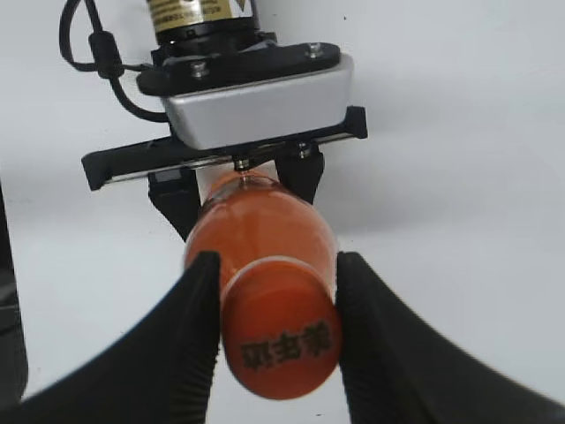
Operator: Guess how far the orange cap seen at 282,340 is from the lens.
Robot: Measured from the camera, the orange cap seen at 282,340 is 103 millimetres away.
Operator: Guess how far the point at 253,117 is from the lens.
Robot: Measured from the camera, the point at 253,117 is 169 millimetres away.
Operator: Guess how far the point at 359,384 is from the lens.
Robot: Measured from the camera, the point at 359,384 is 94 millimetres away.
